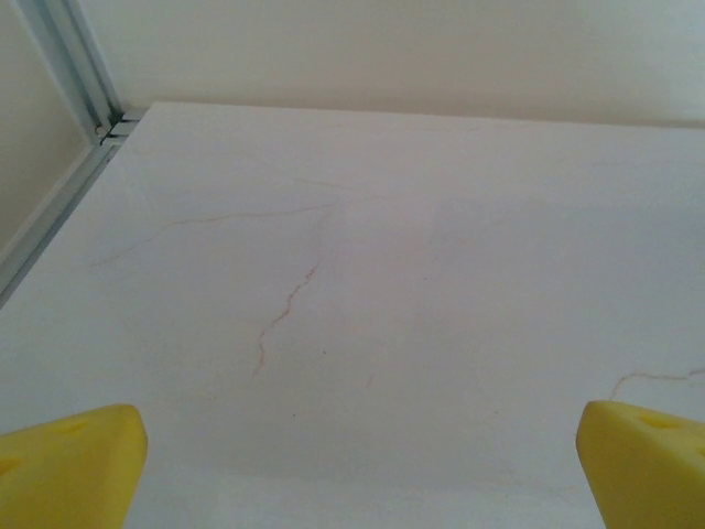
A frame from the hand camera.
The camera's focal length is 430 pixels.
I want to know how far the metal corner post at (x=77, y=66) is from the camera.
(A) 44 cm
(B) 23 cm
A
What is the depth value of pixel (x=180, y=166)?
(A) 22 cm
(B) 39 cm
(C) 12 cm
B
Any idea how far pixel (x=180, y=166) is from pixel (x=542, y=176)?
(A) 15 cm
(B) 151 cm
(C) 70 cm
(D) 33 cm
D
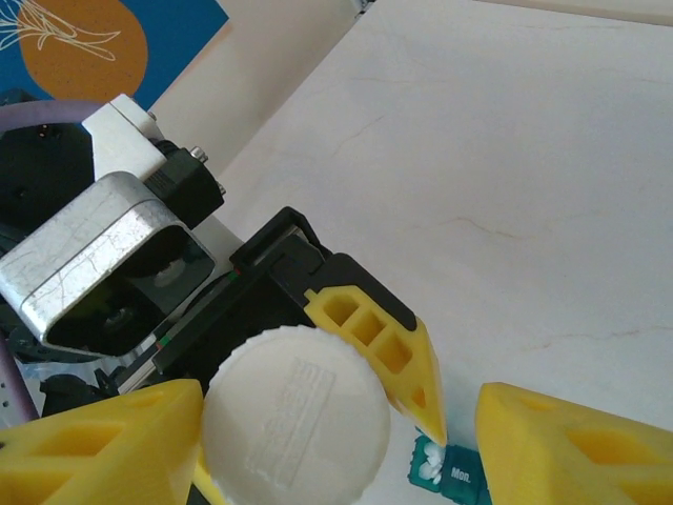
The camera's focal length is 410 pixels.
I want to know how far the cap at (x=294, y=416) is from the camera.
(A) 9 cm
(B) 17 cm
A
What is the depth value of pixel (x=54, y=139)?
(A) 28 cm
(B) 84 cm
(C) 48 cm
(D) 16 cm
D
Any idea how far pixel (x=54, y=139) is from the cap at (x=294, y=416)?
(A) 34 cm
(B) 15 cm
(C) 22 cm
B
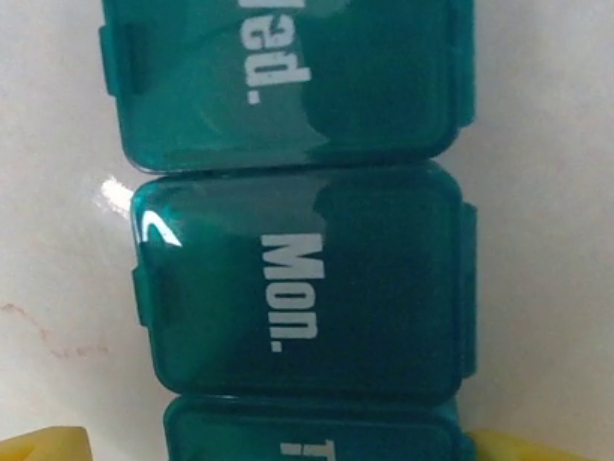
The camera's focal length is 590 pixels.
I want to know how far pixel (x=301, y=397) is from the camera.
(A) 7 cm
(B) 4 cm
A
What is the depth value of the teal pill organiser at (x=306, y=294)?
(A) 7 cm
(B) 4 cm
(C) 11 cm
A
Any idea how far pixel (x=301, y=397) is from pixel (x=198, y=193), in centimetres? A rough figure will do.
3 cm
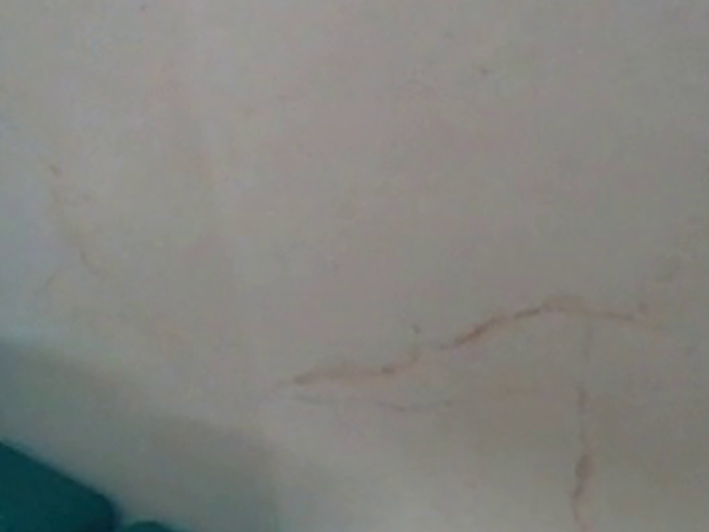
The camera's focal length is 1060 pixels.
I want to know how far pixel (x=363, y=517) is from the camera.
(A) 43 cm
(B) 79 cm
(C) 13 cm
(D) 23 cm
C
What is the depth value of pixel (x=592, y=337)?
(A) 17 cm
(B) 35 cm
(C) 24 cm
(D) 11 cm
D
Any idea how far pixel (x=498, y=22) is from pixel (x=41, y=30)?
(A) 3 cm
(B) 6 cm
B
